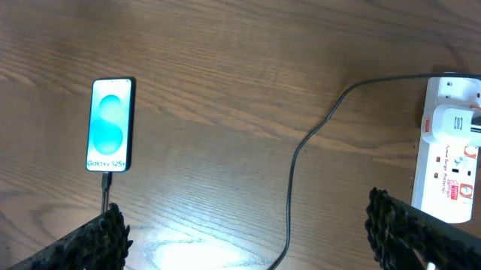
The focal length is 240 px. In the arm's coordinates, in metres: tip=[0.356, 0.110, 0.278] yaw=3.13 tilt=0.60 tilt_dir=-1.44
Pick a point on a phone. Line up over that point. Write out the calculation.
Phone: at (113, 101)
Spot straight below the gripper: (257, 187)
Offset right in the image ≈ -0.241 m
Offset up in the image ≈ 0.139 m
Image right, in the arm's axes = (cos(yaw), sin(yaw)) = (cos(3.13), sin(3.13)) = (-1.000, 0.012)
Image up, in the arm's axes = (-sin(yaw), cos(yaw)) = (-0.012, -1.000)
Move = offset right * image right + offset up * image up = -0.241 * (-1.000, 0.012) + 0.139 * (-0.012, -1.000) = (0.239, -0.142) m
New position = tip + move = (0.356, 0.110) + (0.239, -0.142) = (0.595, -0.032) m
Distance to move = sqrt(0.239^2 + (-0.142)^2) = 0.278 m
Lined up to begin with (within 0.02 m)? 0.278 >= 0.02, so no
